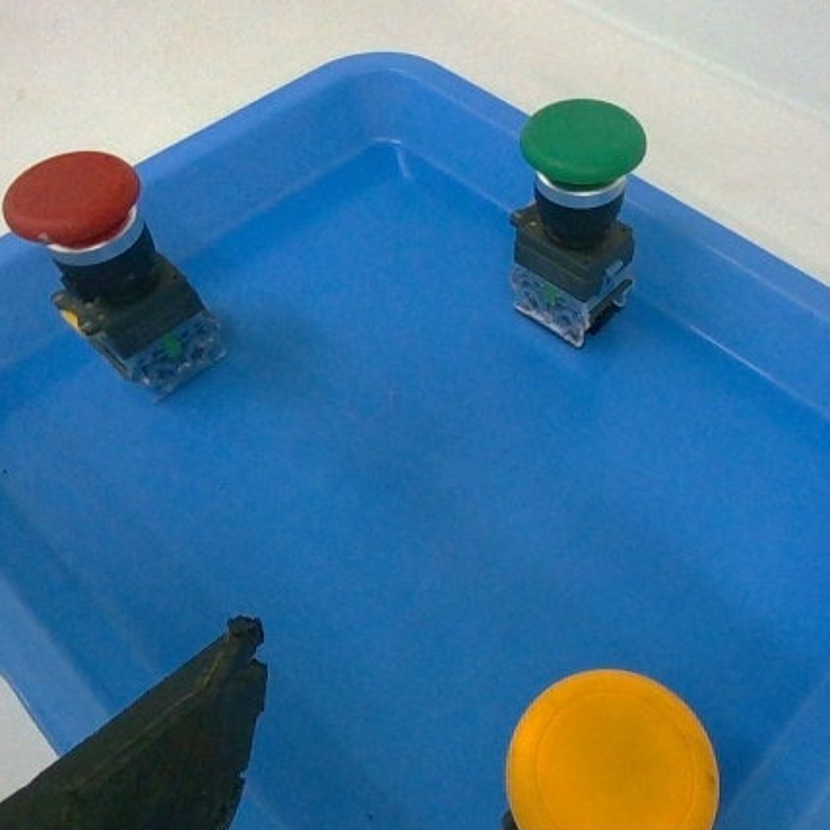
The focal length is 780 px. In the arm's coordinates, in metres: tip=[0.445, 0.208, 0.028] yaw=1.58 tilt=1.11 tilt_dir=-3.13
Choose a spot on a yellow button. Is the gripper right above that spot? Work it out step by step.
Yellow button: pixel (611, 782)
Spot straight below the gripper: (555, 748)
Offset right in the image ≈ 0.009 m
Offset up in the image ≈ -0.005 m
Image right, in the arm's axes = (cos(yaw), sin(yaw)) = (cos(1.58), sin(1.58)) = (-0.009, 1.000)
Image up, in the arm's axes = (-sin(yaw), cos(yaw)) = (-1.000, -0.009)
Move = offset right × image right + offset up × image up = 0.009 × (-0.009, 1.000) + (-0.005) × (-1.000, -0.009) = (0.005, 0.009) m
Goal = tip + move = (0.445, 0.208) + (0.005, 0.009) = (0.450, 0.217) m
Length of the move = √(0.005² + 0.009²) = 0.010 m
Lined up (within 0.02 m)? 0.010 < 0.02, so yes
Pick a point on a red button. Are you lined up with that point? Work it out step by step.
Red button: pixel (72, 200)
Spot straight below the gripper: (555, 748)
Offset right in the image ≈ -0.135 m
Offset up in the image ≈ 0.148 m
Image right, in the arm's axes = (cos(yaw), sin(yaw)) = (cos(1.58), sin(1.58)) = (-0.009, 1.000)
Image up, in the arm's axes = (-sin(yaw), cos(yaw)) = (-1.000, -0.009)
Move = offset right × image right + offset up × image up = -0.135 × (-0.009, 1.000) + 0.148 × (-1.000, -0.009) = (-0.147, -0.136) m
Goal = tip + move = (0.445, 0.208) + (-0.147, -0.136) = (0.298, 0.072) m
Length of the move = √((-0.147)² + (-0.136)²) = 0.200 m
Lined up (within 0.02 m)? 0.200 ≥ 0.02, so no
